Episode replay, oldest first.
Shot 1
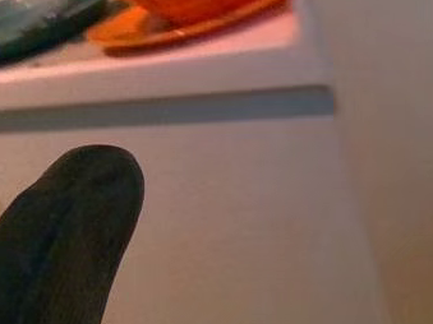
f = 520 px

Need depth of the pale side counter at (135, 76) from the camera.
About 43.2 centimetres.
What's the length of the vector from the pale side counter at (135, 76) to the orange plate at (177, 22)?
About 6.6 centimetres.
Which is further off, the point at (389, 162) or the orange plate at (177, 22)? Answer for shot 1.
The orange plate at (177, 22).
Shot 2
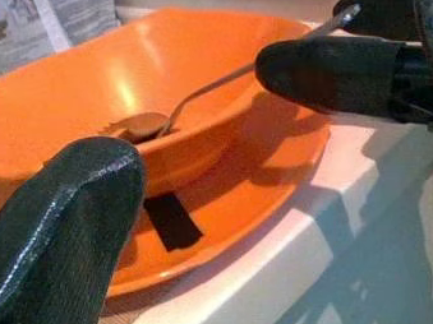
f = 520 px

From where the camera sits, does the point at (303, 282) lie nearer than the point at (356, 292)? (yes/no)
Yes.
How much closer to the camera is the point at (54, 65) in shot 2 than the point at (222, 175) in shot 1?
12.2 centimetres.
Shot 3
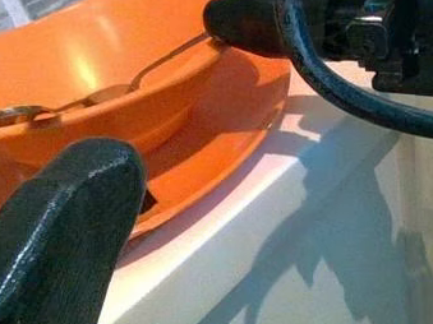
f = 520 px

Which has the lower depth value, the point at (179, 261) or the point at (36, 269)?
The point at (36, 269).
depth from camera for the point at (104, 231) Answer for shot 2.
About 8.6 centimetres.
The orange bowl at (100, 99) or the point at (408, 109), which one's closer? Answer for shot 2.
The point at (408, 109).
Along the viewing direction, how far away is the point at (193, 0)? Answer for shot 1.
About 42.8 centimetres.
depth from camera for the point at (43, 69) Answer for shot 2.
About 34.0 centimetres.
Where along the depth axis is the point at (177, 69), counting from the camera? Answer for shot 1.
About 40.8 centimetres.
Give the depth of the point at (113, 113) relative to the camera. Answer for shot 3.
About 20.5 centimetres.
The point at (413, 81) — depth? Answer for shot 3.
About 16.7 centimetres.
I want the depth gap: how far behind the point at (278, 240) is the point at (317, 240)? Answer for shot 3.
About 4.4 centimetres.
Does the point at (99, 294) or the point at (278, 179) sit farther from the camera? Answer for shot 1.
The point at (278, 179).
